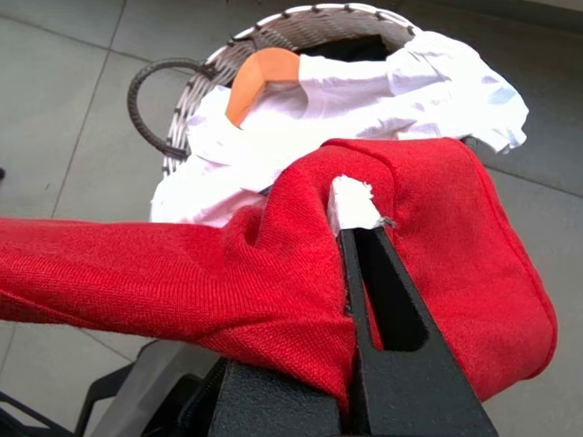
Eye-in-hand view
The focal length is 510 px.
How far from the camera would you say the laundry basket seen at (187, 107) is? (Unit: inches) Roughly 26.9in
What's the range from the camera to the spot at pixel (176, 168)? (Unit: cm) Roughly 69.0cm
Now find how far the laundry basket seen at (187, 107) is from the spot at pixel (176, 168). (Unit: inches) Roughly 3.3in
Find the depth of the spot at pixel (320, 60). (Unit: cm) Roughly 59.9cm
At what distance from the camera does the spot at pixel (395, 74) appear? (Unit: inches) Roughly 21.5in
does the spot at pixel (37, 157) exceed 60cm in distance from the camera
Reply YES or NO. YES
